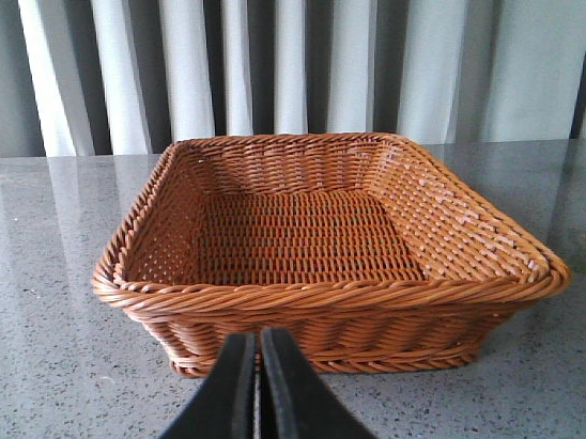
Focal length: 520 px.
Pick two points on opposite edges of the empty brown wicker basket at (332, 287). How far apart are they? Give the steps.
True span ≈ 24.4 cm
Edges: (101, 258), (548, 248)
Span in pixels = √((548 − 101)² + (258 − 248)²) = 447 px
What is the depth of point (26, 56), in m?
0.72
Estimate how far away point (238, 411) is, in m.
0.08
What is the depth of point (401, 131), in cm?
78.5
